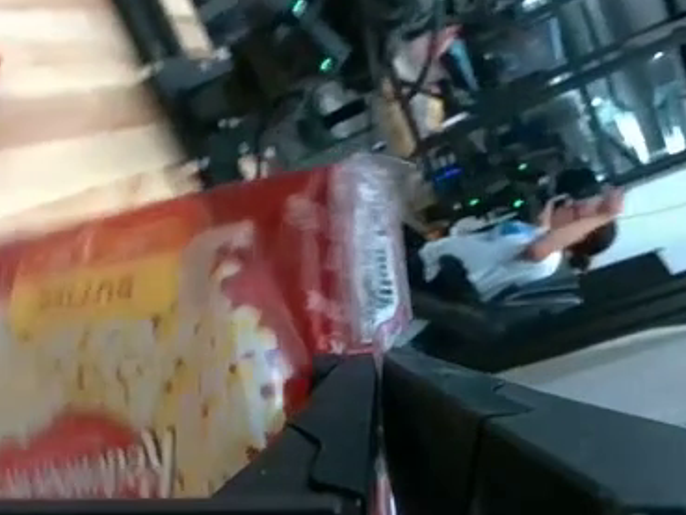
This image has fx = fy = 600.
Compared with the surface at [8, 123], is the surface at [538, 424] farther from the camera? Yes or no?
No

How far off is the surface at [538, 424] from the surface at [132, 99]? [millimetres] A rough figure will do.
616 mm

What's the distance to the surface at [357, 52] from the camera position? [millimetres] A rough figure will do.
520 mm

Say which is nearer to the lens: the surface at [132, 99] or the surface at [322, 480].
The surface at [322, 480]

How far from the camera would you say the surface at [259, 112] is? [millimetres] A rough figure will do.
606 mm

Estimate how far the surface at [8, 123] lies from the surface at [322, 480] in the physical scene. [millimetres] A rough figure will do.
470 mm

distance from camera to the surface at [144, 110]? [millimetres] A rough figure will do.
614 mm

